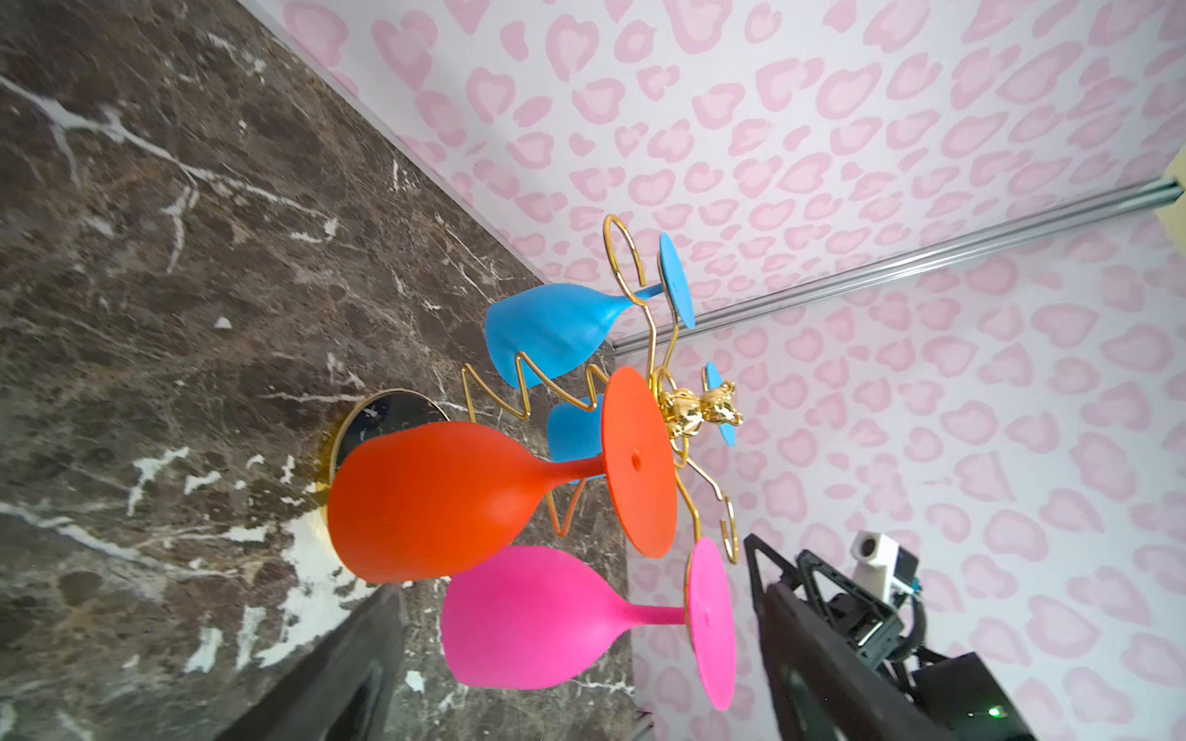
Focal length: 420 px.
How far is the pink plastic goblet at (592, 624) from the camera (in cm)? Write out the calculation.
Physical size ~ 18.2 cm
Edge pixels: (441, 624), (734, 624)
Size in the image = 734 - 441 = 293 px
Depth = focal length * physical size / size in the image = 420 * 18.2 / 293 = 26.1 cm
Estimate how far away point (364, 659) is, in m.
0.077
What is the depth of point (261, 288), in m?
0.350
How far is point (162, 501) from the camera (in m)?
0.272
